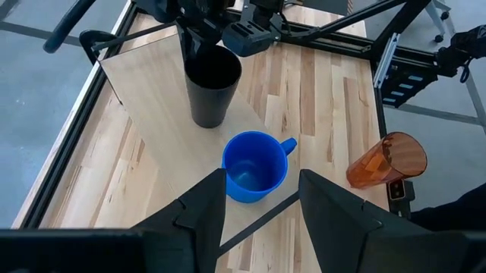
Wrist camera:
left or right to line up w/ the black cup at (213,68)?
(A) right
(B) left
B

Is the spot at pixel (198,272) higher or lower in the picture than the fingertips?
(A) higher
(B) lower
B

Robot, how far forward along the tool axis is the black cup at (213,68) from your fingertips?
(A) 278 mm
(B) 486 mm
A

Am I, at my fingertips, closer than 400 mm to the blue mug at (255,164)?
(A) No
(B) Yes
B

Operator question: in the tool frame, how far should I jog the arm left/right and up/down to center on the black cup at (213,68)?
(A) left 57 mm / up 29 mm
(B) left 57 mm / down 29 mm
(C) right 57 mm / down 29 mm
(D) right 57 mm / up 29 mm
A

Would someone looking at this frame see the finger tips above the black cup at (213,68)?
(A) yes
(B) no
B

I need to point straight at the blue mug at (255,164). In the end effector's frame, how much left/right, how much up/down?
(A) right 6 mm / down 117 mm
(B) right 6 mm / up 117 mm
A

